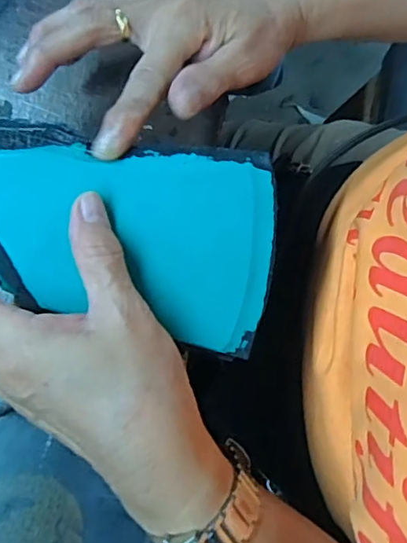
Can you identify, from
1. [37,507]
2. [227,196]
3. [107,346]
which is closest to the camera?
[107,346]

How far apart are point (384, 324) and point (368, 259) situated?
0.107ft

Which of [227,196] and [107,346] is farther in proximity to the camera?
[227,196]

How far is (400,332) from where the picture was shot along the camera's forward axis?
23.9 cm

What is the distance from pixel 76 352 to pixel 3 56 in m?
0.232

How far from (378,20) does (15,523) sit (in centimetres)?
36.1

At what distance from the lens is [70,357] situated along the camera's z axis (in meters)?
0.229

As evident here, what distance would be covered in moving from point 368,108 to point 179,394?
0.552m

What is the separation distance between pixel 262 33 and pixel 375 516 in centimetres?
23.4

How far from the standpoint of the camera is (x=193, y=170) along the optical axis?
0.887 ft

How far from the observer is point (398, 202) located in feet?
0.839

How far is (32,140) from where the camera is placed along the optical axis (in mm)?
272

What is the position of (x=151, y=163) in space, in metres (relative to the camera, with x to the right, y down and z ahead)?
(-0.026, -0.055, 0.269)

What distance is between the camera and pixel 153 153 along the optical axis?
0.270 metres

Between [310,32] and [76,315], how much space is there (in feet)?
0.697

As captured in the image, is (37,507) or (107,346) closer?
(107,346)

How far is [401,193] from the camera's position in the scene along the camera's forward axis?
255 millimetres

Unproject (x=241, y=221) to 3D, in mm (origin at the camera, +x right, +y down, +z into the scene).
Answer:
(19, -26, 268)

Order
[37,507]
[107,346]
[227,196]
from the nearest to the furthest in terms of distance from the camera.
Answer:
[107,346]
[227,196]
[37,507]

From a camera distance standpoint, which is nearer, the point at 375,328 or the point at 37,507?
the point at 375,328

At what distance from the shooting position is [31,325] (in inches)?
9.20

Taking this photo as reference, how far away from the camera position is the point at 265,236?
267 mm

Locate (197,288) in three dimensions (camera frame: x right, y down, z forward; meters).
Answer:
(-0.002, 0.006, 0.262)
